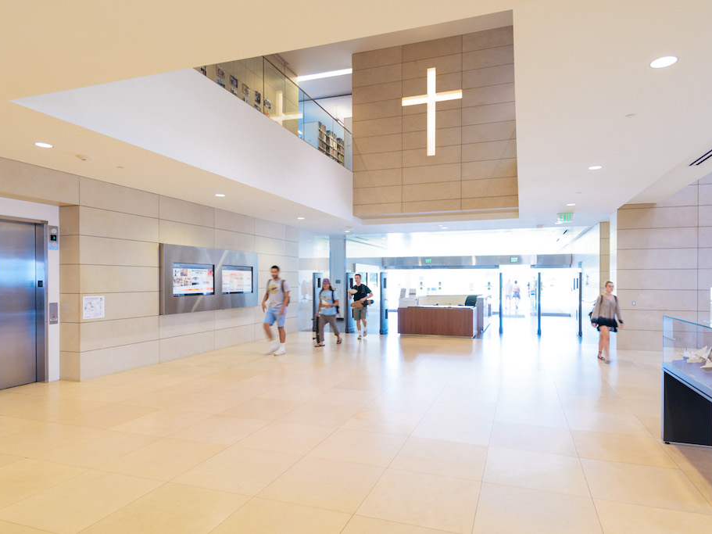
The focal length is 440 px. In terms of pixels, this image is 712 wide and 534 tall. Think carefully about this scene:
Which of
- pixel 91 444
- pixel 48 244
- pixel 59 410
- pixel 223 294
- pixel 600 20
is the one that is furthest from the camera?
pixel 223 294

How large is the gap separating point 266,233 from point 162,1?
29.3 ft

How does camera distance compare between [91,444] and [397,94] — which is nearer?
[91,444]

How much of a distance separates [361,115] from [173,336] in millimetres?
7100

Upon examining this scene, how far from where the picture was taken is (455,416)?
16.5 feet

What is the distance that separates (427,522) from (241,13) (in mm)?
3439

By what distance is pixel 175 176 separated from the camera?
683 cm

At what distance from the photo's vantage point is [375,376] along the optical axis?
7.13m

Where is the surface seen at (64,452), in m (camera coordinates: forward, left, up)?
(4.16, 2.66, -1.70)

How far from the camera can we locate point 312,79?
1330 cm

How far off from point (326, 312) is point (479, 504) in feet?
25.2

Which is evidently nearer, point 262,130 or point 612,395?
point 612,395

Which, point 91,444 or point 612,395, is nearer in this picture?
point 91,444

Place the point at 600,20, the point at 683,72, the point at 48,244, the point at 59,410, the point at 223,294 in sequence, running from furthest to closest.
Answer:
the point at 223,294 > the point at 48,244 > the point at 59,410 > the point at 683,72 > the point at 600,20

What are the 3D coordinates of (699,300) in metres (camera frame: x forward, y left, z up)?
(9.34, -7.54, -0.74)

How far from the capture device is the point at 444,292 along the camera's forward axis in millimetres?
19111

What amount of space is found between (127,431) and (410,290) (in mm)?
8999

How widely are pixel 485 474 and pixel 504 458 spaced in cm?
39

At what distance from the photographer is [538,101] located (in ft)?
13.0

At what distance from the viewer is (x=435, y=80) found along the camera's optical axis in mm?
10890

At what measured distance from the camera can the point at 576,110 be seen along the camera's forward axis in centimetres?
416

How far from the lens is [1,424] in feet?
16.3

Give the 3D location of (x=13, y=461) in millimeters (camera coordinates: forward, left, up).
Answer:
(3979, 2972, -1694)
